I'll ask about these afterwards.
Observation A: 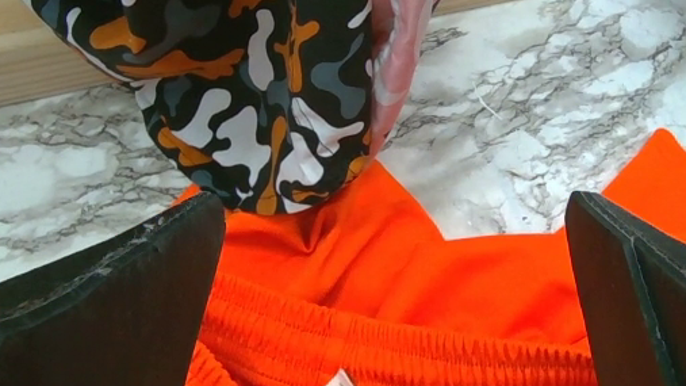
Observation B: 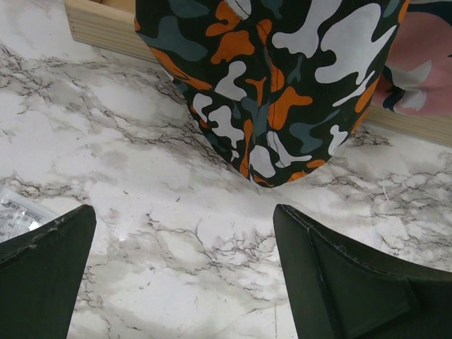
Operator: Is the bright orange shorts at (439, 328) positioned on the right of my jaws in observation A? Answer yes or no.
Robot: yes
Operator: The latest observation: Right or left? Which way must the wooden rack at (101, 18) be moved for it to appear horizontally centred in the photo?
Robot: right
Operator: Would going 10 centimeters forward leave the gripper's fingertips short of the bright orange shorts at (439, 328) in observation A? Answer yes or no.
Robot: no
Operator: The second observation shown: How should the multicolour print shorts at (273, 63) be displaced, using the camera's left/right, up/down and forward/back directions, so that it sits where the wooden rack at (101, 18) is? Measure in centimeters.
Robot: left: 15.9 centimeters, up: 9.6 centimeters, forward: 12.6 centimeters
